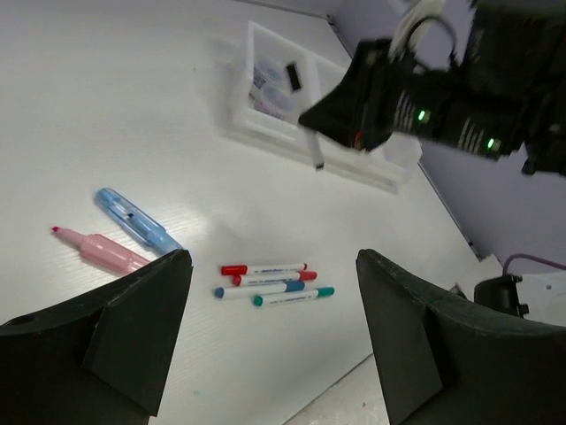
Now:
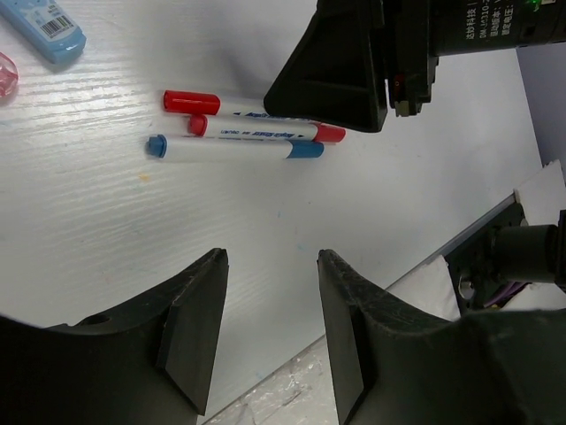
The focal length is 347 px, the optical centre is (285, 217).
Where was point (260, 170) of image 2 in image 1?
[271, 298]
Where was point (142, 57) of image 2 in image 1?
[210, 253]
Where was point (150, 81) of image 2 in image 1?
[214, 263]
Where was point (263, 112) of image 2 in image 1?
[269, 268]
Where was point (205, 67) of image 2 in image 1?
[238, 251]
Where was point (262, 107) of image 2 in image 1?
[269, 267]
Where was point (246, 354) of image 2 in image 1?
[275, 404]
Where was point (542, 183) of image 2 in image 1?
[483, 274]
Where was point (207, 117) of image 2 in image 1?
[241, 276]
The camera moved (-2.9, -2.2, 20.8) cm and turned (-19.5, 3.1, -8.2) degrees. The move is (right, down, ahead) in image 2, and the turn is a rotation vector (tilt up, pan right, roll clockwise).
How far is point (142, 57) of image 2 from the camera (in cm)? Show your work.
Match in image 1: (210, 253)
Lens distortion: small
Corrected for the turn = (210, 253) rotated by (19.5, -3.1, 8.2) degrees = (192, 120)
Parallax in y = 120 - 57 = 63 px
Pixels from centre = 120 - 217 = -97 px
Depth = (focal length × move down - pixels from centre × move ahead) / parallax = (347 × (-2.2) - (-97) × 20.8) / 63 = (-763.4 - (-2017.6)) / 63 = 1254.2 / 63 = 19.9 cm
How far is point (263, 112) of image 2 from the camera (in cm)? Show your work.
Match in image 1: (269, 268)
Lens distortion: small
Corrected for the turn = (269, 268) rotated by (19.5, -3.1, 8.2) degrees = (251, 145)
Parallax in y = 145 - 112 = 33 px
Pixels from centre = 145 - 217 = -72 px
Depth = (focal length × move down - pixels from centre × move ahead) / parallax = (347 × (-2.2) - (-72) × 20.8) / 33 = (-763.4 - (-1497.6)) / 33 = 734.2 / 33 = 22.2 cm
